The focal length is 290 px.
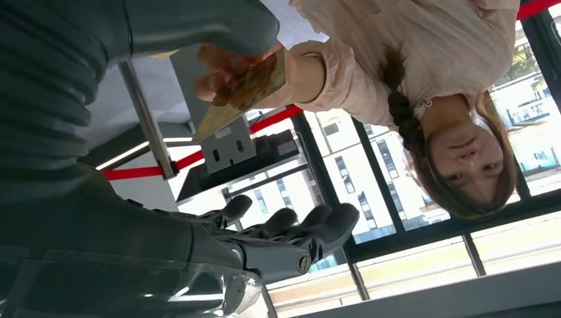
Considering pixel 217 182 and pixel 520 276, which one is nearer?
pixel 217 182

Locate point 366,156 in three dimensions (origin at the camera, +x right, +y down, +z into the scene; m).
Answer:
(1.020, -0.077, 3.351)

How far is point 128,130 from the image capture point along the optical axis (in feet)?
10.175

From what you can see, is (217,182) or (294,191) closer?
(217,182)

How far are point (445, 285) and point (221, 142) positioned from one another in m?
2.992

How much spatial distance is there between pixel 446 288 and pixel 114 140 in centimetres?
389.8

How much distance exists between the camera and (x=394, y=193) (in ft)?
10.784

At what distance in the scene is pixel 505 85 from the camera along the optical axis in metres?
2.969

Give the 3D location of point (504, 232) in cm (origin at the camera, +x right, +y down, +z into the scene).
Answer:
(236.1, 73.9, 296.6)

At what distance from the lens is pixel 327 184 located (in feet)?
11.195

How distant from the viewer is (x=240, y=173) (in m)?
1.087

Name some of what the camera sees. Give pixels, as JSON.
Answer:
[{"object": "golden ID card", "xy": [247, 89]}]

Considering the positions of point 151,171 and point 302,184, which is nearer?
point 151,171

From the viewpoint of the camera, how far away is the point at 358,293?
3348mm

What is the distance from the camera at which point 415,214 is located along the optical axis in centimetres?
322.7

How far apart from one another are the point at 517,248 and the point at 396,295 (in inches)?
52.03

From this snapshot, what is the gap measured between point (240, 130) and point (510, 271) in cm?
314.7

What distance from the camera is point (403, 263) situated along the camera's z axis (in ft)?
10.648
